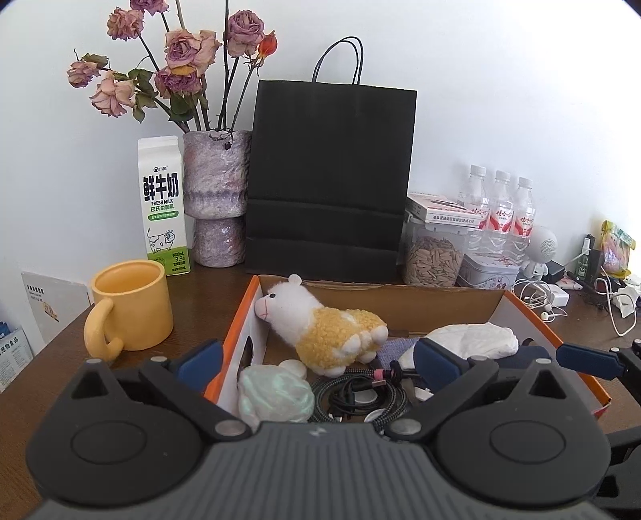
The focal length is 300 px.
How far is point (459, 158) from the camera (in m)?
0.52
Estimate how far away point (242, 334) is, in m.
0.25
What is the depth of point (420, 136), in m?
0.51
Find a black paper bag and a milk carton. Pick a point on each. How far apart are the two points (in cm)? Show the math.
Black paper bag: pixel (329, 180), depth ≈ 45.0 cm
Milk carton: pixel (162, 204), depth ≈ 41.8 cm
Gap in the image plane ≈ 26.3 cm
Depth gap = 45.0 − 41.8 = 3.2 cm
Straight-line distance = √(gap in the image plane² + depth gap²) = √(26.3² + 3.2²) = 26.5 cm
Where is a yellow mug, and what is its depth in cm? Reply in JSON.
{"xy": [130, 304], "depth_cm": 26.5}
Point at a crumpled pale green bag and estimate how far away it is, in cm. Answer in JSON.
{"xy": [277, 394], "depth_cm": 19.2}
